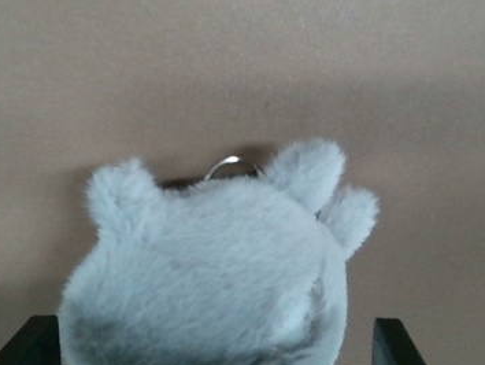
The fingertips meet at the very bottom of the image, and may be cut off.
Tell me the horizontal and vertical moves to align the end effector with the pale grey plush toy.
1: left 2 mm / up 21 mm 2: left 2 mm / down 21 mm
1
